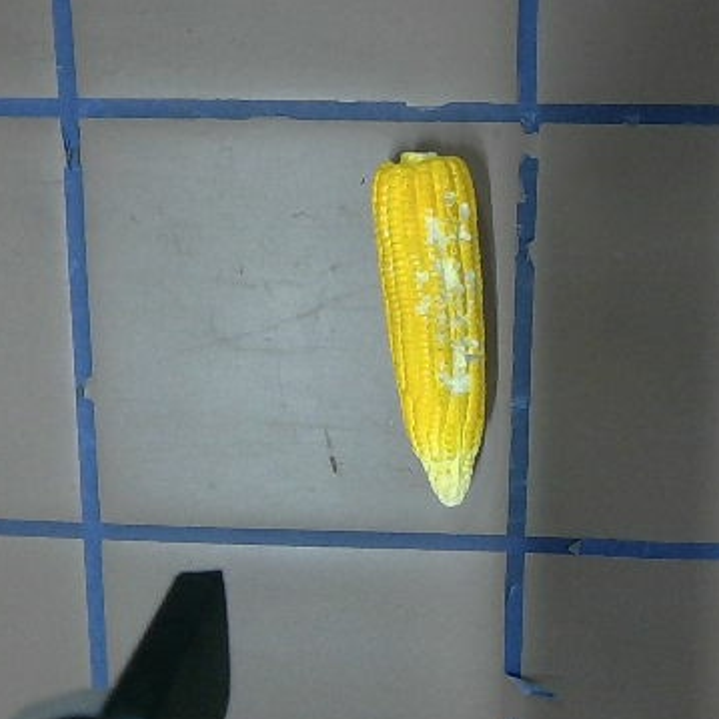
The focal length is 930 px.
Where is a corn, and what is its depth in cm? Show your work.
Location: (421, 193)
Edge pixels: (419, 154), (449, 505)
Apparent span = sqrt((449 - 419)^2 + (505 - 154)^2) = 352 px
True span ≈ 18.9 cm
Distance from the camera = focal length * true span / apparent span = 930 * 18.9 / 352 = 49.9 cm
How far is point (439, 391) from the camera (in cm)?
46.9
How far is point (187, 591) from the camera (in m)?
0.138
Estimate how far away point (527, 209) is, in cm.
48.6
